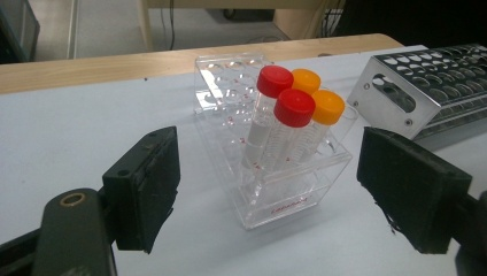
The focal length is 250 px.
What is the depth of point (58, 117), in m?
0.26
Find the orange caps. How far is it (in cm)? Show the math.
Location: (327, 106)
Edges: (328, 89), (329, 125)
Apparent span = √((329 − 328)² + (125 − 89)²) = 36 px
Actual span ≈ 2.2 cm
Distance from the camera = focal length × actual span ÷ apparent span = 250 × 2.2 ÷ 36 = 15.3 cm
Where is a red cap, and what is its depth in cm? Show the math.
Location: (294, 108)
Edges: (276, 102), (313, 114)
Apparent span = √((313 − 276)² + (114 − 102)²) = 39 px
Actual span ≈ 2.0 cm
Distance from the camera = focal length × actual span ÷ apparent span = 250 × 2.0 ÷ 39 = 12.8 cm
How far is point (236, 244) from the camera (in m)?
0.20
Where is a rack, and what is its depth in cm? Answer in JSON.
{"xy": [293, 204], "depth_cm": 21.2}
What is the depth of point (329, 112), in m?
0.14
